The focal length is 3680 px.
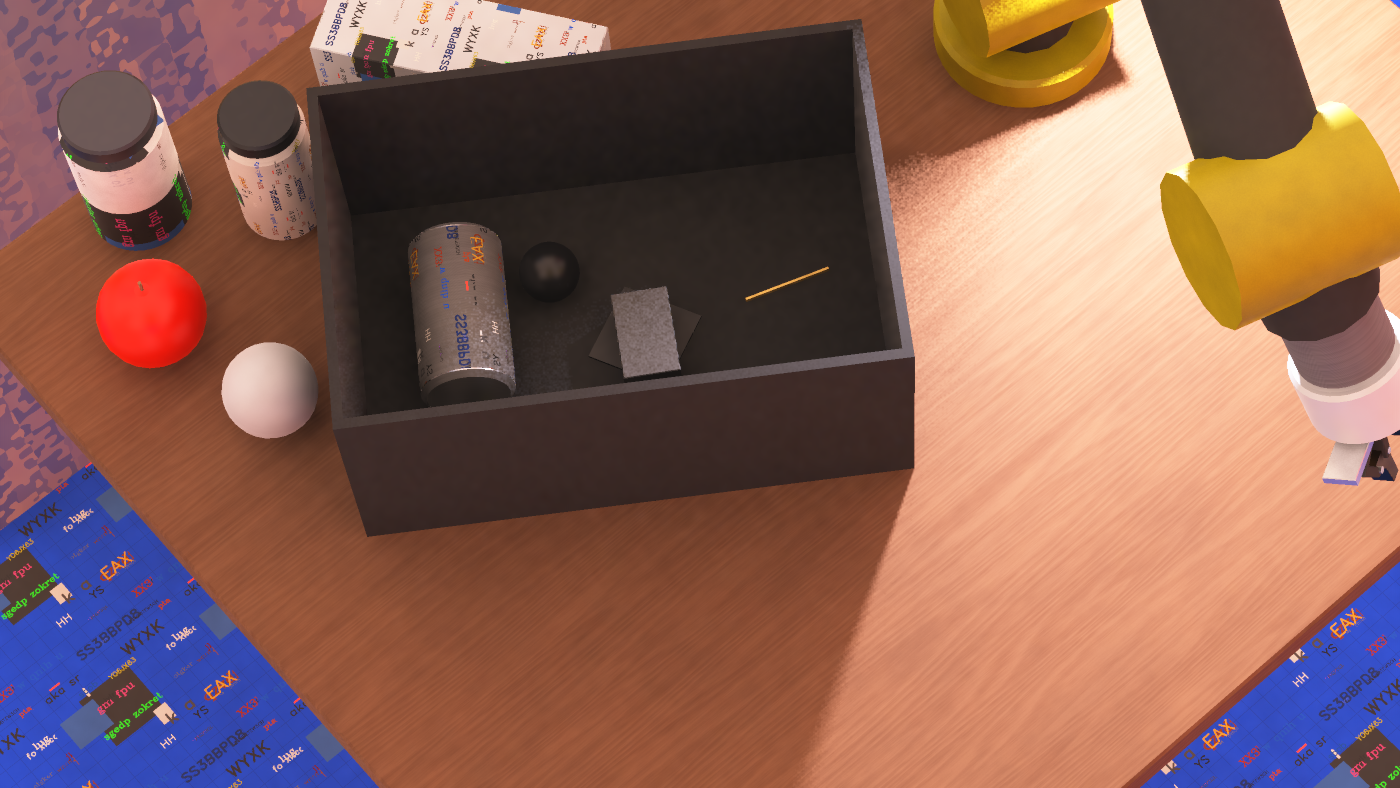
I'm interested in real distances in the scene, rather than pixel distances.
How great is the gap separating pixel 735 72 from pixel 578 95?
0.11m

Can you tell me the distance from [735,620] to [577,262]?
11.25 inches

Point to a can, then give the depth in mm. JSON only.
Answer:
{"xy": [461, 315], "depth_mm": 2529}

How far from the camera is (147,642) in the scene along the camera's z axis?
11.385ft

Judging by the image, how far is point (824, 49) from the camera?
8.257 feet

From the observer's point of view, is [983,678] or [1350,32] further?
[1350,32]

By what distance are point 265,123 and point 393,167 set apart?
10.5cm

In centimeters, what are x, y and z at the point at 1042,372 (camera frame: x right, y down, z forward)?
(23.9, -1.5, 256.5)

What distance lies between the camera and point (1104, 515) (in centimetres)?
251.4

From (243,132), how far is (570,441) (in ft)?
1.06

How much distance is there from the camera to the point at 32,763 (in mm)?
3422

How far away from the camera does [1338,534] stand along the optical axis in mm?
2499

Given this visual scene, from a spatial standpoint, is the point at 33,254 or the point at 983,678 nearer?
the point at 983,678

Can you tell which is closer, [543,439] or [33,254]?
[543,439]

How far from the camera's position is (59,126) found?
8.306 feet

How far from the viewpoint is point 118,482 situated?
2564mm

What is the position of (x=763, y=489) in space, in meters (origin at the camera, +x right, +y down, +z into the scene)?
(0.044, 0.066, 2.536)

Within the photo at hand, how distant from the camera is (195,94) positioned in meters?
3.23
